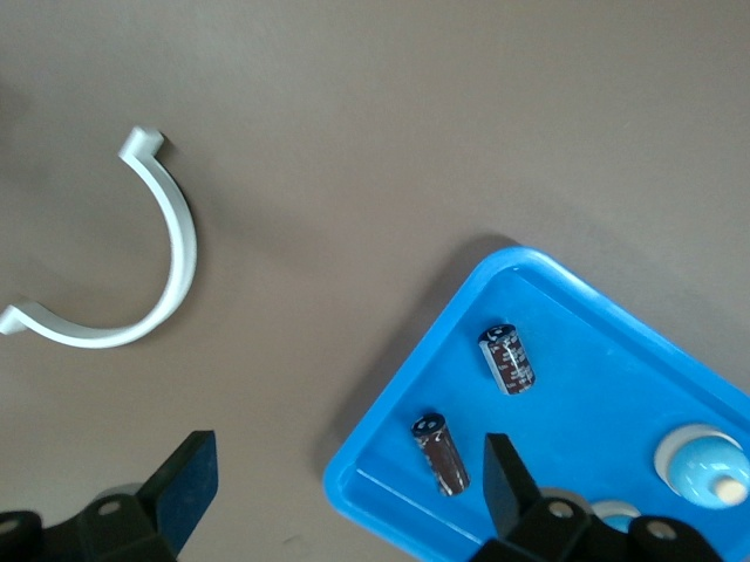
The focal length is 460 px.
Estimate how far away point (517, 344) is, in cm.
33.4
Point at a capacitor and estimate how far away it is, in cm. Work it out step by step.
Position in the image: (441, 452)
Edge pixels: (424, 416), (458, 494)
Size in the image = √((458 − 424)² + (494 − 416)²) = 85 px
Actual size ≈ 6.8 cm
Depth = focal length × actual size / size in the image = 460 × 6.8 / 85 = 36.8 cm
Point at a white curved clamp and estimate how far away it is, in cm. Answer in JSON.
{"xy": [183, 253], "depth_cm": 32.9}
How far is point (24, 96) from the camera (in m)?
0.33
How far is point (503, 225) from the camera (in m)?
0.34
